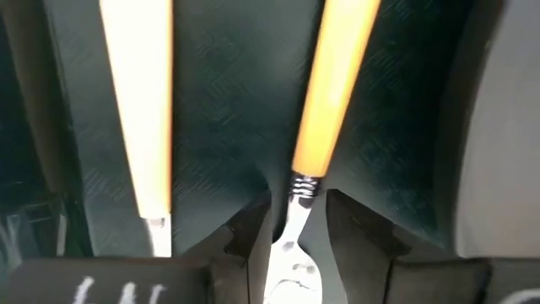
Query: To centre the fork located at 138,100, which direction would be productive to pan, right or left?
[A] right
[B] left
Result: B
Query: Which side of the fork located at 138,100, right or left in the image, would need padding to protect it from a sideways knock against the spoon located at 325,93?
[A] left
[B] right
Result: B
